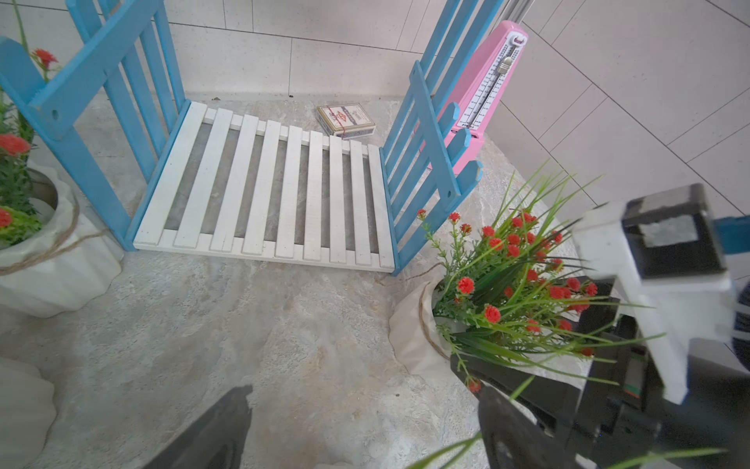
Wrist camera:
Question: What move in the plane at right angles to the fingers makes the tool tip face the pink metronome head-on?
Answer: Right: 17.2 centimetres, up: 11.1 centimetres

Question: Still short of the pink metronome after the jaws advance 30 centimetres straight ahead?
Answer: Yes

